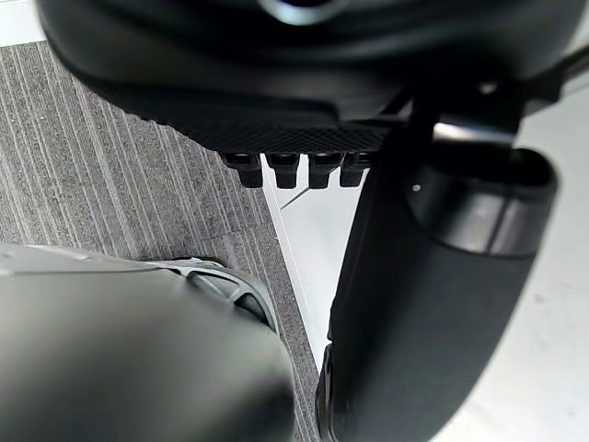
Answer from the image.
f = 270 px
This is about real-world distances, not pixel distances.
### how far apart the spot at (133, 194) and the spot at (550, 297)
about 23.8 in

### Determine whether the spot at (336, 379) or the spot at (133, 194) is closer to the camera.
the spot at (336, 379)

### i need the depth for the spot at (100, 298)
about 3.0 in

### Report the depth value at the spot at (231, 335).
about 4.0 in

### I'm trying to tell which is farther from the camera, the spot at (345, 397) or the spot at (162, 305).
the spot at (162, 305)

